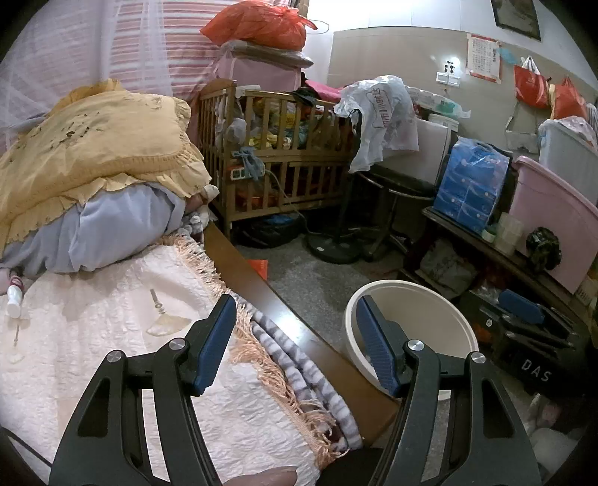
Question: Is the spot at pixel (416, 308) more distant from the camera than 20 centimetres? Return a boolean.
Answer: True

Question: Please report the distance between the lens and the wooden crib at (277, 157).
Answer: Approximately 107.0 centimetres

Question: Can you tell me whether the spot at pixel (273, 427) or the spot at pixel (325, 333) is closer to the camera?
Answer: The spot at pixel (273, 427)

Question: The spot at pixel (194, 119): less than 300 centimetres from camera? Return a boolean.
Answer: True

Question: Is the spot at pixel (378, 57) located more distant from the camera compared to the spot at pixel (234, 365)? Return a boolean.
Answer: True

